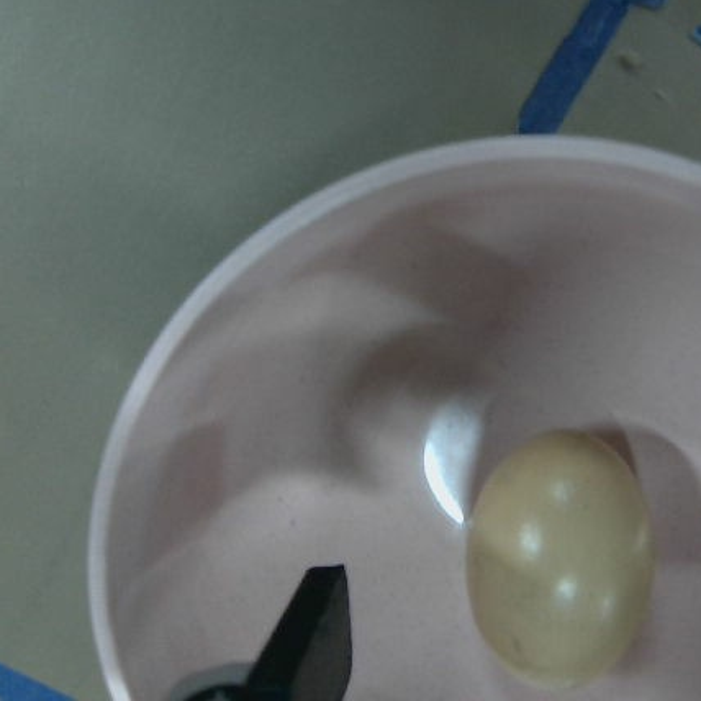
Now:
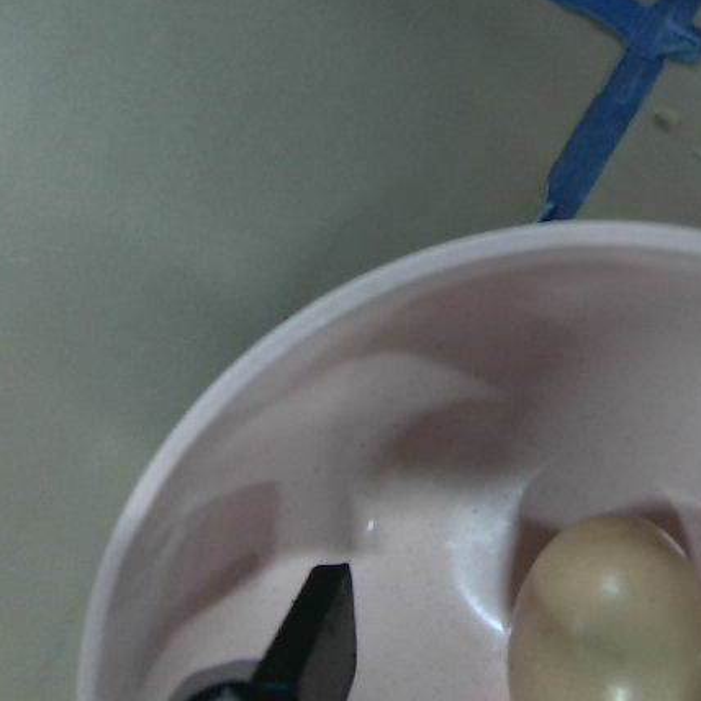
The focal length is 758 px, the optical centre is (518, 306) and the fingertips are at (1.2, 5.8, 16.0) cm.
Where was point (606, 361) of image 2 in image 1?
[568, 284]
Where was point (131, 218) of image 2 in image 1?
[129, 145]
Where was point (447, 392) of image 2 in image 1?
[416, 315]
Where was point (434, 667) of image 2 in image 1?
[410, 565]
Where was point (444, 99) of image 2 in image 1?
[423, 37]
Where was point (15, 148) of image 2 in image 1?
[18, 77]
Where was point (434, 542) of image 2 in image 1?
[408, 454]
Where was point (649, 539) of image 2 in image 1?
[597, 458]
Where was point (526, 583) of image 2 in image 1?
[483, 498]
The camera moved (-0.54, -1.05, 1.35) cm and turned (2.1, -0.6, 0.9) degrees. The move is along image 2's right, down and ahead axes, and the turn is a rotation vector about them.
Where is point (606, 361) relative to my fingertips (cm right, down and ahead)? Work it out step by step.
Same point in image 1: (568, 284)
Lens distortion: small
Corrected for the turn = (568, 284) rotated by (-2.1, 0.6, -0.9) degrees = (576, 311)
Shift in y = 311 - 361 = -50 px
Pixels from centre = 311 - 306 = 5 px
Depth = (focal length · move down - pixels from centre · move ahead) / shift = (758 · (-1.05) - 5 · 1.35) / (-50) = (-795.9 - 6.75) / (-50) = -802.65 / (-50) = 16.1 cm
Right of the camera = (x - centre x) · depth / focal length = (606 - 518) · 16.1 / 758 = 1.9 cm
Down from the camera = (y - centre y) · depth / focal length = (361 - 306) · 16.1 / 758 = 1.2 cm
From the fingertips = (right, down, depth) - fingertips = (1.9, 1.2, 16.1) - (1.2, 5.8, 16.0) = (0.7, -4.6, 0.1) cm
Would closing now pinch that exact spot? no
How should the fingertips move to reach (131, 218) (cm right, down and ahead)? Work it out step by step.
Same point in image 1: (129, 145)
Lens distortion: small
Corrected for the turn = (129, 145) rotated by (-2.1, 0.6, -0.9) degrees = (139, 181)
Shift in y = 181 - 218 = -37 px
Pixels from centre = 181 - 306 = -125 px
Depth = (focal length · move down - pixels from centre · move ahead) / shift = (758 · (-1.05) - (-125) · 1.35) / (-37) = (-795.9 - (-168.75)) / (-37) = -627.15 / (-37) = 16.9 cm
Right of the camera = (x - centre x) · depth / focal length = (131 - 518) · 16.9 / 758 = -8.6 cm
Down from the camera = (y - centre y) · depth / focal length = (218 - 306) · 16.9 / 758 = -2.0 cm
From the fingertips = (right, down, depth) - fingertips = (-8.6, -2.0, 16.9) - (1.2, 5.8, 16.0) = (-9.8, -7.8, 0.9) cm
Would closing now pinch that exact spot? no
